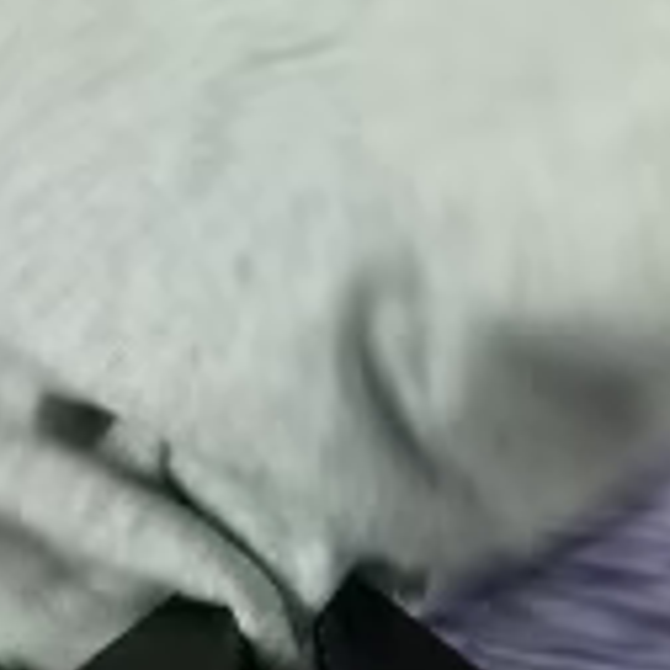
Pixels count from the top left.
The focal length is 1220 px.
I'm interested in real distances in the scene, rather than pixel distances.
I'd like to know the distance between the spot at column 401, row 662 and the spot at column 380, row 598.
2.5 cm
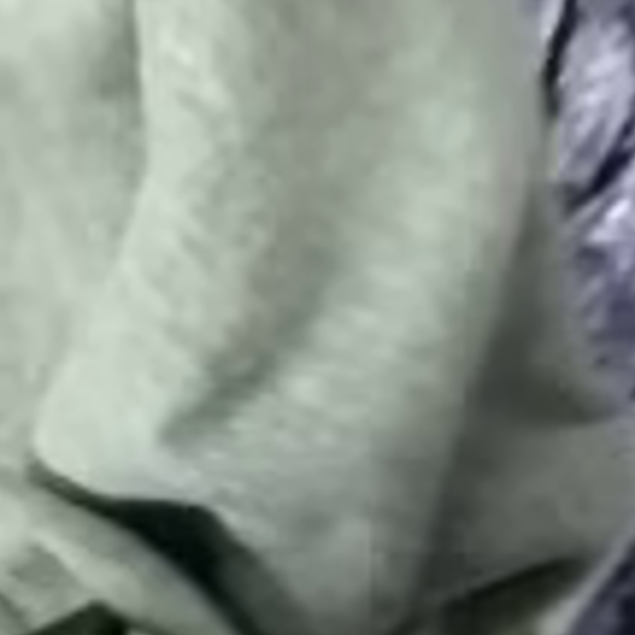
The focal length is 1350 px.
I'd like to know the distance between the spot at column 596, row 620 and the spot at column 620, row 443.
3.1 cm
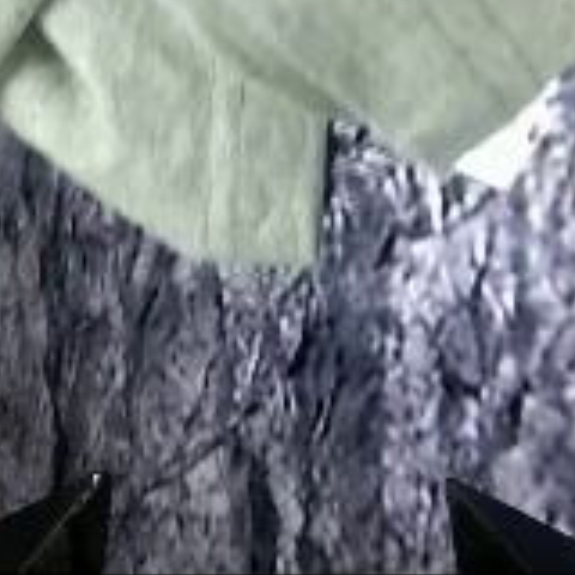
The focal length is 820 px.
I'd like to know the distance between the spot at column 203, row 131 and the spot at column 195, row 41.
2.1 cm
